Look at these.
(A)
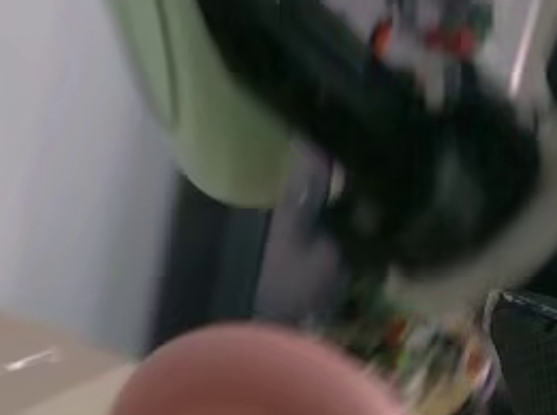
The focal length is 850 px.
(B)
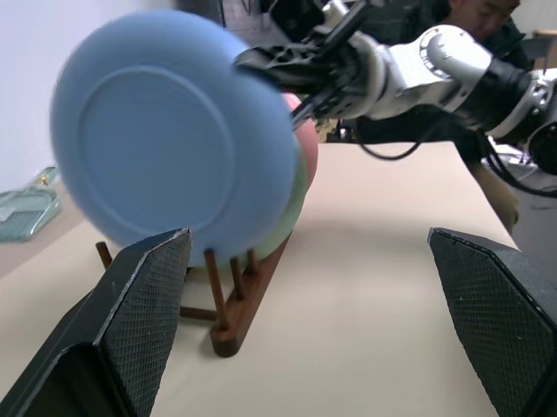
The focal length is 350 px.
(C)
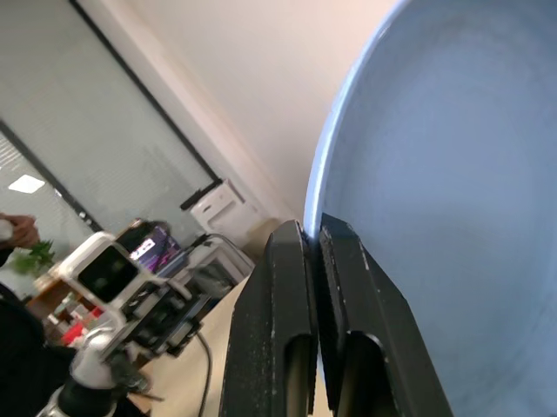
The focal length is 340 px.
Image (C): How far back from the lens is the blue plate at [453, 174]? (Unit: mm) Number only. 131
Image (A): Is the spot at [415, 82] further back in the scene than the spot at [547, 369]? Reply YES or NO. YES
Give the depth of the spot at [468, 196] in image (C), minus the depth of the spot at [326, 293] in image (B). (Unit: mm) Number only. -187
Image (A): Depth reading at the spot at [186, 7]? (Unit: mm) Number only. 305
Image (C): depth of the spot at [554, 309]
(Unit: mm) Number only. 148
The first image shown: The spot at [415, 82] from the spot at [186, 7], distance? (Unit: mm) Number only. 84
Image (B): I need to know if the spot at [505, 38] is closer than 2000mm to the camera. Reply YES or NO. YES
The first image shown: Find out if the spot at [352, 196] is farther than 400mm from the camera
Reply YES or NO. NO
